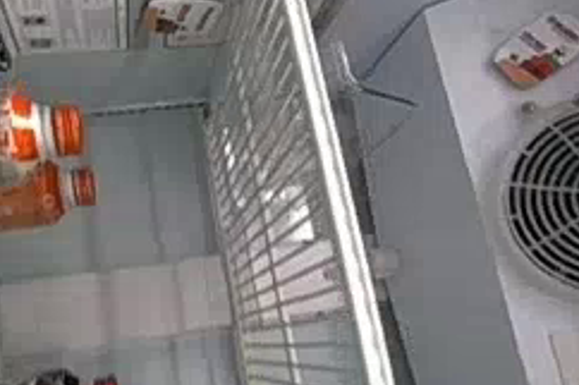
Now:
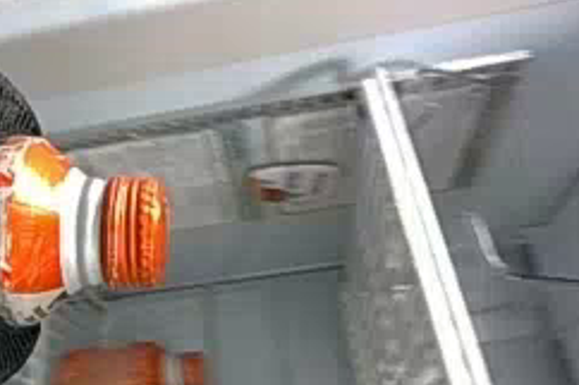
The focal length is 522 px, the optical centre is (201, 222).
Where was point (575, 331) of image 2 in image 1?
[375, 160]
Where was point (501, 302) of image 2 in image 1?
hidden
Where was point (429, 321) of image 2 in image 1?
[306, 115]
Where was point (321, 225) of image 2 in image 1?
[197, 61]
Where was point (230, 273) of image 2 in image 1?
[107, 104]
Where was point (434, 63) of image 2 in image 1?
out of view
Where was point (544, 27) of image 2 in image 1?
out of view
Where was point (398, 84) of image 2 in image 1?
out of view
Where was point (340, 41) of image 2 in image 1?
out of view
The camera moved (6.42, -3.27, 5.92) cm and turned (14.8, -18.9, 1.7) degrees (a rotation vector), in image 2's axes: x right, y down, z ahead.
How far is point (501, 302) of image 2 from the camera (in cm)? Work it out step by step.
Same point in image 1: hidden, so can't triangulate
Estimated depth ~ 51.6 cm
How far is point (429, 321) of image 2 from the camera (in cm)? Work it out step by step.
Same point in image 1: (306, 115)
Lens distortion: small
With the camera's turn undone = (306, 115) rotated by (-14.8, 18.9, -1.7) degrees = (500, 241)
Disparity in y = 241 - 321 = -80 px
Pixels from centre = 241 - 222 = 19 px
Depth = (focal length * move down - pixels from centre * move ahead) / disparity = (522 * (-3.27) - 19 * 5.92) / (-80) = (-1706.94 - 112.48) / (-80) = -1819.42 / (-80) = 22.7 cm
